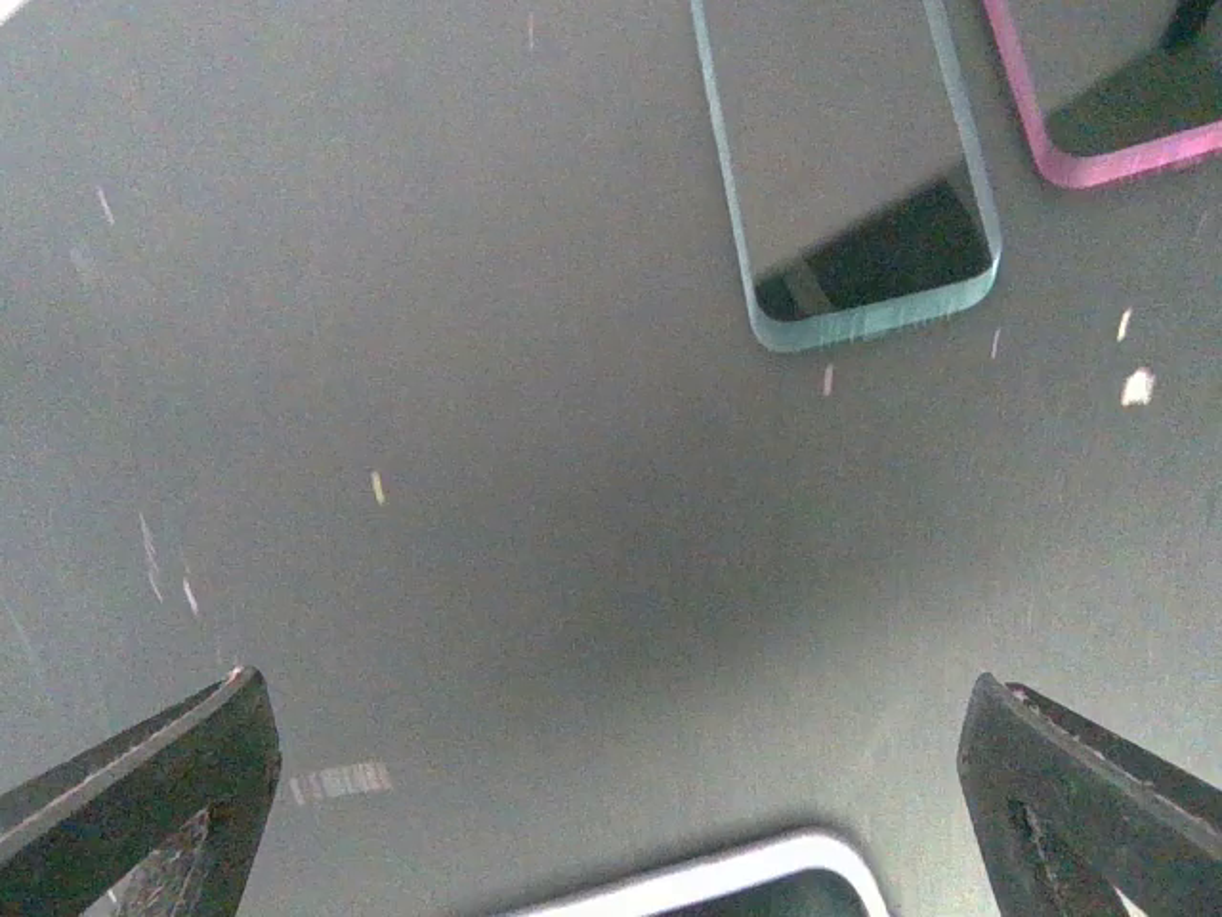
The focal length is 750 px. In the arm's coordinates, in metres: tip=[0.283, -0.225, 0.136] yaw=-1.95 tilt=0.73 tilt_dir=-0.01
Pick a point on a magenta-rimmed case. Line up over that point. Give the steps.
Magenta-rimmed case: pixel (1180, 148)
Going straight down, the gripper lands at: (759, 674)
Offset right in the picture ≈ 0.118 m
Offset up in the picture ≈ 0.137 m
Picture right, in the arm's axes = (cos(yaw), sin(yaw)) = (cos(-1.95), sin(-1.95)) = (-0.370, -0.929)
Picture up, in the arm's axes = (-sin(yaw), cos(yaw)) = (0.929, -0.370)
Move = offset right * picture right + offset up * picture up = 0.118 * (-0.370, -0.929) + 0.137 * (0.929, -0.370) = (0.084, -0.160) m
New position = tip + move = (0.283, -0.225) + (0.084, -0.160) = (0.367, -0.385) m
Distance to move = sqrt(0.084^2 + (-0.160)^2) = 0.181 m
Lined up before moving (within 0.02 m)? 0.181 >= 0.02, so no
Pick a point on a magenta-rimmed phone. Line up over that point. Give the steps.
Magenta-rimmed phone: pixel (1127, 77)
Going straight down, the gripper lands at: (759, 674)
Offset right in the picture ≈ 0.108 m
Offset up in the picture ≈ 0.160 m
Picture right, in the arm's axes = (cos(yaw), sin(yaw)) = (cos(-1.95), sin(-1.95)) = (-0.370, -0.929)
Picture up, in the arm's axes = (-sin(yaw), cos(yaw)) = (0.929, -0.370)
Move = offset right * picture right + offset up * picture up = 0.108 * (-0.370, -0.929) + 0.160 * (0.929, -0.370) = (0.109, -0.160) m
New position = tip + move = (0.283, -0.225) + (0.109, -0.160) = (0.392, -0.385) m
Distance to move = sqrt(0.109^2 + (-0.160)^2) = 0.194 m
Lined up before moving (within 0.02 m)? 0.194 >= 0.02, so no
